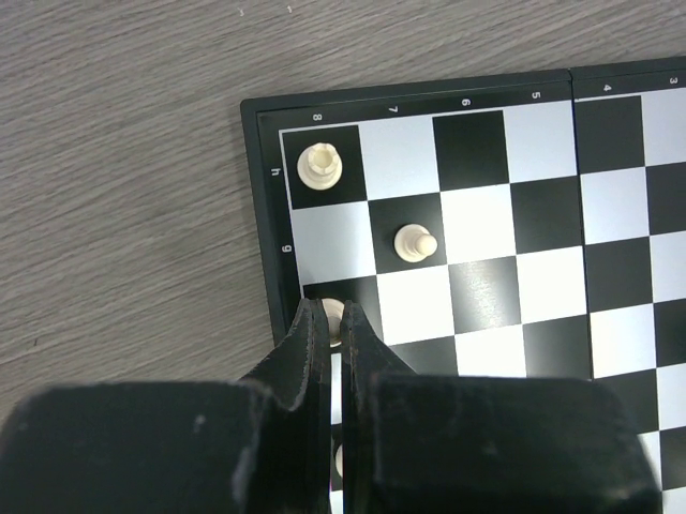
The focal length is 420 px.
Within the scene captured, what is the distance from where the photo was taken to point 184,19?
178mm

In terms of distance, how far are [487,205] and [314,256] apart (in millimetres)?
78

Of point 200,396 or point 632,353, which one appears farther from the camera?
point 632,353

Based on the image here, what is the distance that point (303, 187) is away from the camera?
0.569ft

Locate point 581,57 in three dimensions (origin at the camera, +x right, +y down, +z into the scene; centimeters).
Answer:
(11.2, -9.5, 19.7)

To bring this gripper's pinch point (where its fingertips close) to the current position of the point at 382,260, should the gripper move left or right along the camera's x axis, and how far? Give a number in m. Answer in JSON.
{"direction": "right", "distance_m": 0.020}

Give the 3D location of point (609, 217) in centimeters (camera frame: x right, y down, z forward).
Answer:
(12.0, -1.9, 18.8)

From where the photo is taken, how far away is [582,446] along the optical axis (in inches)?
1.23

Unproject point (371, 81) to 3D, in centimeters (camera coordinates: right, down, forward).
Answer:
(1.2, -7.9, 18.8)

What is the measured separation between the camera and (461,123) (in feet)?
0.58

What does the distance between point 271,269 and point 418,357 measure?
2.94 inches

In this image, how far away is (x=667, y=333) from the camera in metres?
0.20

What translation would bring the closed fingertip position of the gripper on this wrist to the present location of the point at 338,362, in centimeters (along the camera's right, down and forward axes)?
(0.1, 2.6, 3.2)

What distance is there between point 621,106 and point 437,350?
0.14 m

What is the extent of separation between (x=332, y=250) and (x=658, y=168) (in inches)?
6.00

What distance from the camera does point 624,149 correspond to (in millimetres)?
186

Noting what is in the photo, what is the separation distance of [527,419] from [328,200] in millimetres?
149

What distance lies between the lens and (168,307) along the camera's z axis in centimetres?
18.8

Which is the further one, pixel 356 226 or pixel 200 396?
pixel 356 226

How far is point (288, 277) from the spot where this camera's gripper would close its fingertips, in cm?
3.5

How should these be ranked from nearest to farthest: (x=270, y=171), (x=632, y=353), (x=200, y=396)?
(x=200, y=396)
(x=270, y=171)
(x=632, y=353)

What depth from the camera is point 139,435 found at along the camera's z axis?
0.03 metres

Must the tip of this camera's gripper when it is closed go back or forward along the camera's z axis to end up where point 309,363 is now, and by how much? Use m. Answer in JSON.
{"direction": "back", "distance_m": 0.061}

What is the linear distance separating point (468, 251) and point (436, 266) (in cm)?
1.6

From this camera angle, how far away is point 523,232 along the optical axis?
0.18 meters

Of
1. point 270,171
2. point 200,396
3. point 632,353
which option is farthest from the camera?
point 632,353
